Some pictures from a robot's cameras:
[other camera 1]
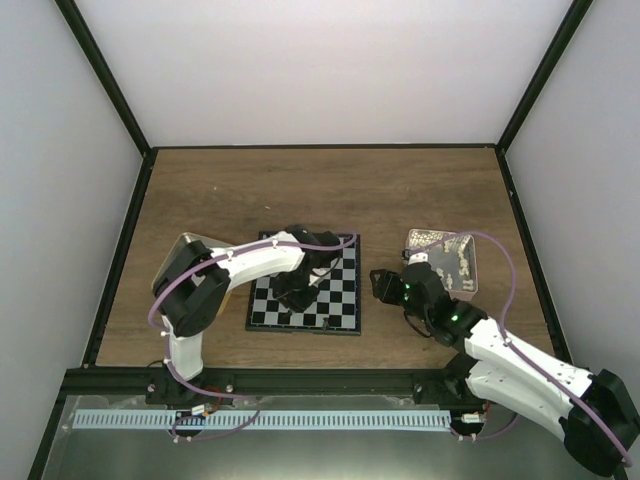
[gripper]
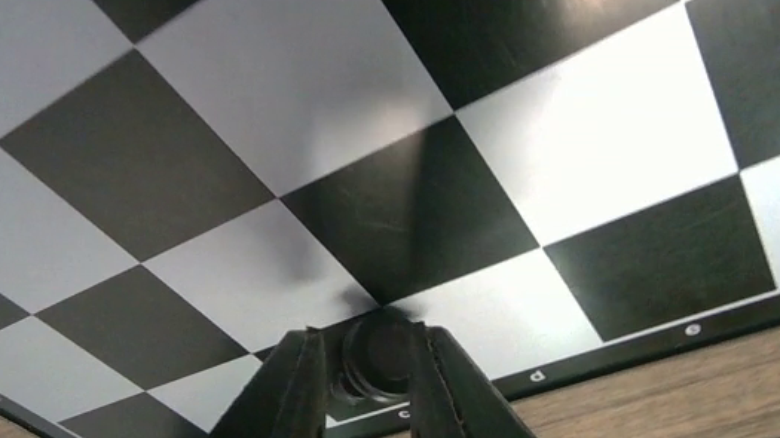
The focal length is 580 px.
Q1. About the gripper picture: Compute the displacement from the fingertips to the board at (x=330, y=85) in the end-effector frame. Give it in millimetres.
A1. left: 5; up: 45; forward: 5

